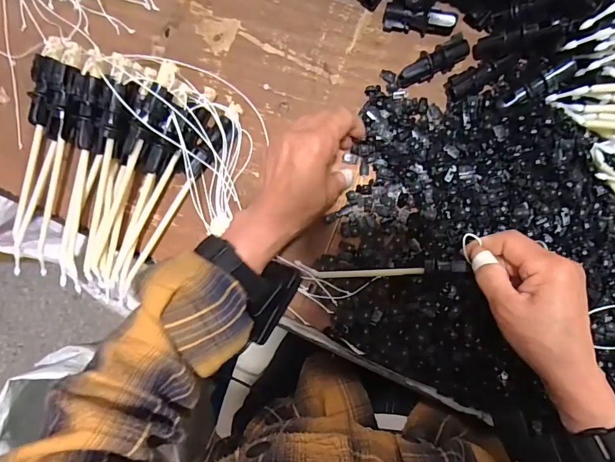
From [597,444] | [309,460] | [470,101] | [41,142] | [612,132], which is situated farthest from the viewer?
[41,142]

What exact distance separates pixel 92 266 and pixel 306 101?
26.5cm

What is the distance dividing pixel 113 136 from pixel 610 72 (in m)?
0.43

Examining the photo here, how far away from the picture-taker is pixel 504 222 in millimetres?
354

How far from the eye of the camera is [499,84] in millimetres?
389

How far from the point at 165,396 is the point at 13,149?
326 millimetres

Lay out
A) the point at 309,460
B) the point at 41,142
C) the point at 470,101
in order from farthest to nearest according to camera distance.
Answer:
the point at 41,142 > the point at 470,101 > the point at 309,460

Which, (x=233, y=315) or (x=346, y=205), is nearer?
(x=233, y=315)

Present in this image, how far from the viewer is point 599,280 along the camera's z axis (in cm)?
32.7

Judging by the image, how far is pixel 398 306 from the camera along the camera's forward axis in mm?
378

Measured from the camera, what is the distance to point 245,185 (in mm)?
418

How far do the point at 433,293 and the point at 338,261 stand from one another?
0.10m

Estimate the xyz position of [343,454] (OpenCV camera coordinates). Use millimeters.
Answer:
(22, 131, 228)

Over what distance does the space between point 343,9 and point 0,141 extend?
37.9cm

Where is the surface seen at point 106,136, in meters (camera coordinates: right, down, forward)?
(-0.178, -0.083, 0.387)

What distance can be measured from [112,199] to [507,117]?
0.38 meters

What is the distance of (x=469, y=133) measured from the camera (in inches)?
14.95

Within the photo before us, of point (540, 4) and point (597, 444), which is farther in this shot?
point (540, 4)

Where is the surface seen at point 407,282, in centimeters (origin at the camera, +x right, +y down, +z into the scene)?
(9.6, 4.9, 38.1)

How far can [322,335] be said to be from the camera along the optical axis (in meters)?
0.39

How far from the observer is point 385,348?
379mm

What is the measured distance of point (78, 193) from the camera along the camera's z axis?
41.6 cm

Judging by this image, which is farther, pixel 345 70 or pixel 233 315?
pixel 345 70
